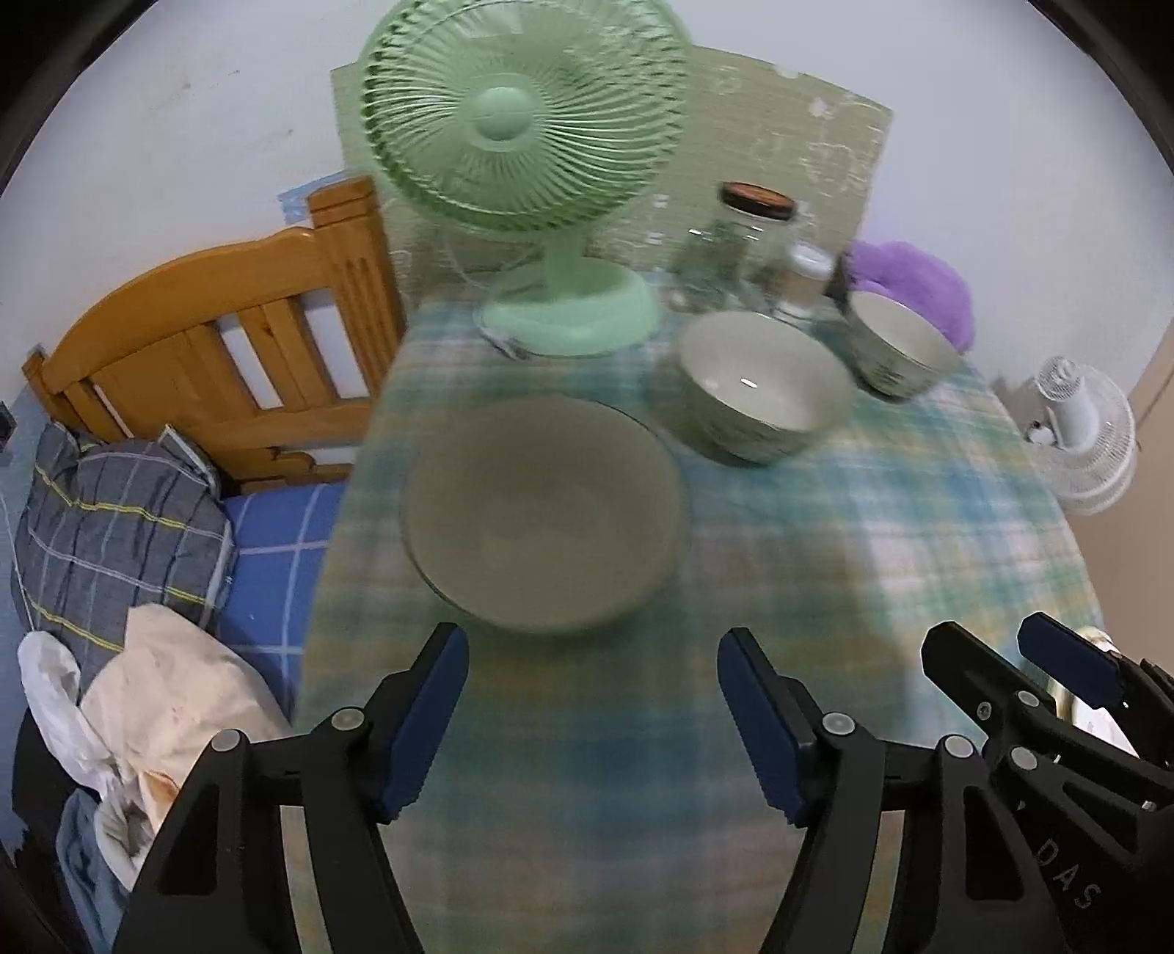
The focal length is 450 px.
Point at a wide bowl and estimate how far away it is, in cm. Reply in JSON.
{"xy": [544, 511], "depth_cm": 23.2}
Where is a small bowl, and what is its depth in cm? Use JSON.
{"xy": [768, 389], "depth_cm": 30.8}
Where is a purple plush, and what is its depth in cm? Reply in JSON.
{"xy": [894, 269], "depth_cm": 38.4}
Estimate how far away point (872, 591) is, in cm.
24.8
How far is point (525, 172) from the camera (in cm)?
20.4
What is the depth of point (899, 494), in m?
0.295
